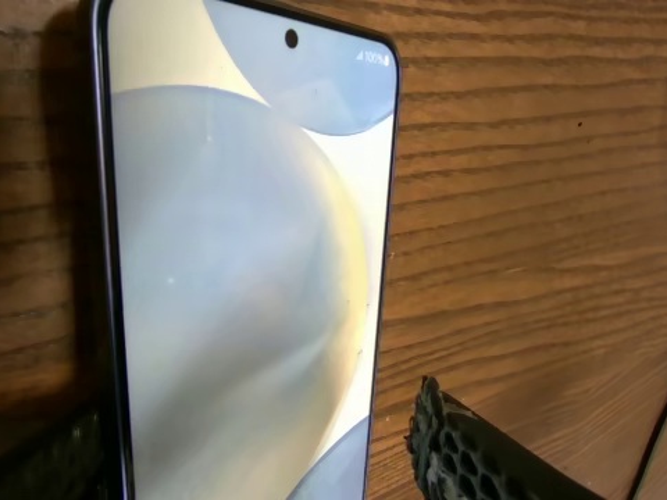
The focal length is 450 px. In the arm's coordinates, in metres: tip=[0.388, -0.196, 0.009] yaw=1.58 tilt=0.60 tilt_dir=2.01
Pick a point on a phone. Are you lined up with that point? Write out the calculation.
Phone: pixel (245, 85)
Going straight down, the gripper lands at: (255, 396)
Offset right in the image ~ -0.002 m
Offset up in the image ~ 0.066 m
Image right, in the arm's axes = (cos(yaw), sin(yaw)) = (cos(1.58), sin(1.58)) = (-0.009, 1.000)
Image up, in the arm's axes = (-sin(yaw), cos(yaw)) = (-1.000, -0.009)
Move = offset right * image right + offset up * image up = -0.002 * (-0.009, 1.000) + 0.066 * (-1.000, -0.009) = (-0.066, -0.003) m
New position = tip + move = (0.388, -0.196) + (-0.066, -0.003) = (0.322, -0.199) m
Distance to move = sqrt((-0.066)**2 + (-0.003)**2) = 0.066 m
Lined up (within 0.02 m)? 0.066 >= 0.02, so no
